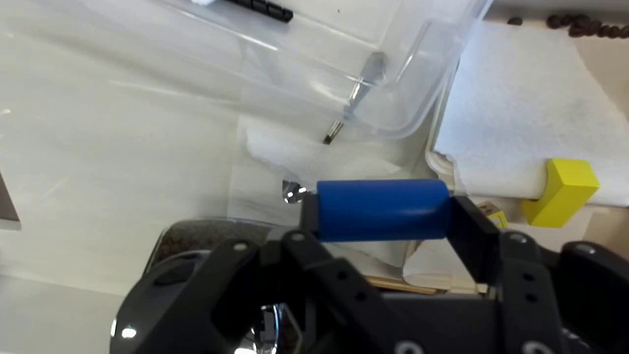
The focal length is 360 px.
Which lies at a shorter distance from the camera: the spot at pixel x=349, y=191 or the spot at pixel x=217, y=53? Tell me briefly. -> The spot at pixel x=349, y=191 is in front.
Would you say the spot at pixel x=489, y=276 sits under 0.06 metres away from the camera? Reply YES or NO. -> NO
Work out how far the spot at pixel x=185, y=138 is from the spot at pixel x=385, y=117. Tell me briefly. -> I'd say 0.200 metres.
Tell me the distance between the spot at pixel x=155, y=139 and the spot at pixel x=349, y=191. Tell me briefly. -> Approximately 0.282 metres.
